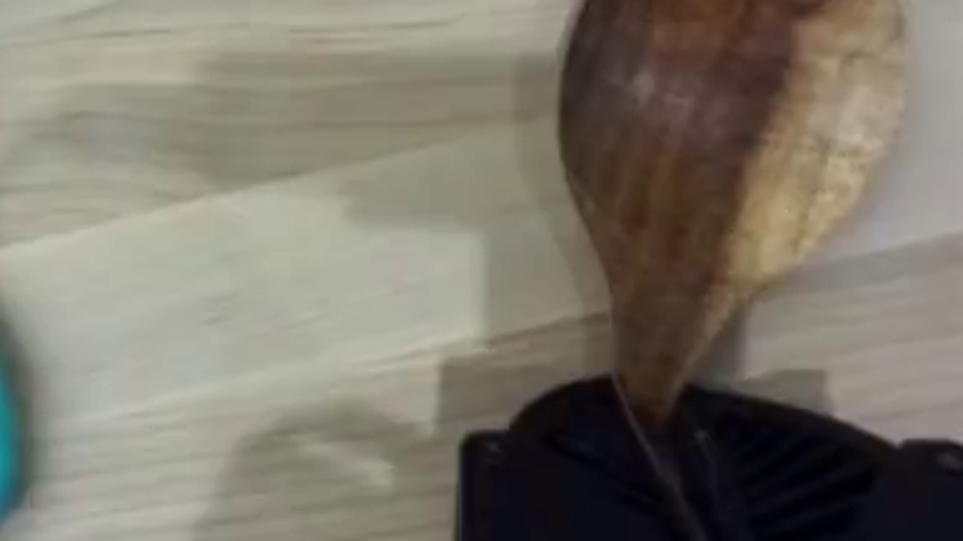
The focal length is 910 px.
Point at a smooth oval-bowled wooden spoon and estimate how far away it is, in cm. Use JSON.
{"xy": [734, 53], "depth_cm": 17.2}
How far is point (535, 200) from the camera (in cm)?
20.4
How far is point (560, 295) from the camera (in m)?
0.21
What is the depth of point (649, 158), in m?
0.18
